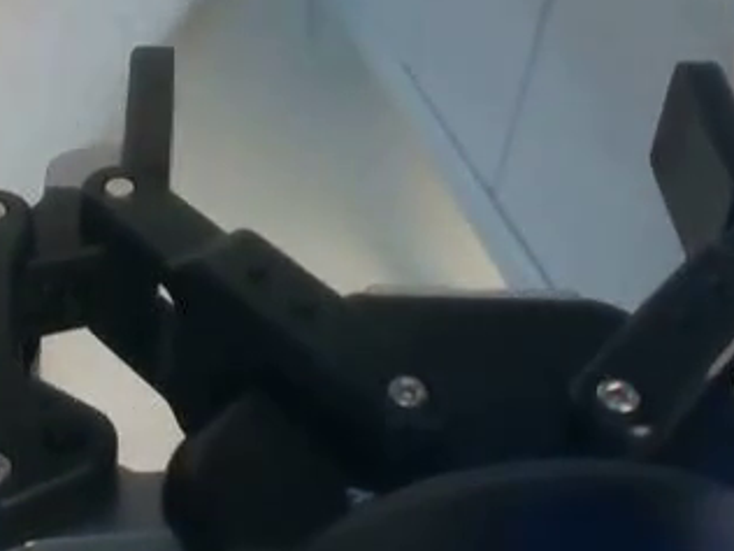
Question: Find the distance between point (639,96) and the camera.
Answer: The picture puts point (639,96) at a depth of 14.9 inches.

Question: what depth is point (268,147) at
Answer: Point (268,147) sits 25.4 inches from the camera.

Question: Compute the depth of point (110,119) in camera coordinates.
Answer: The camera is separated from point (110,119) by 23.5 inches.

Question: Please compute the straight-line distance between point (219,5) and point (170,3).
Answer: From point (219,5) to point (170,3) it is 1.3 inches.

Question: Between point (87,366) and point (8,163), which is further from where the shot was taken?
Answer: Of point (8,163) and point (87,366), the one sitting further away is point (87,366).

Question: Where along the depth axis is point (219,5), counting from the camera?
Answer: The depth of point (219,5) is 23.0 inches.

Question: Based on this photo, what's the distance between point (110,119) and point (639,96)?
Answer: The distance separating point (110,119) and point (639,96) is roughly 11.2 inches.

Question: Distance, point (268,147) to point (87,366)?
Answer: Point (87,366) lies at a distance from point (268,147) of about 5.8 inches.

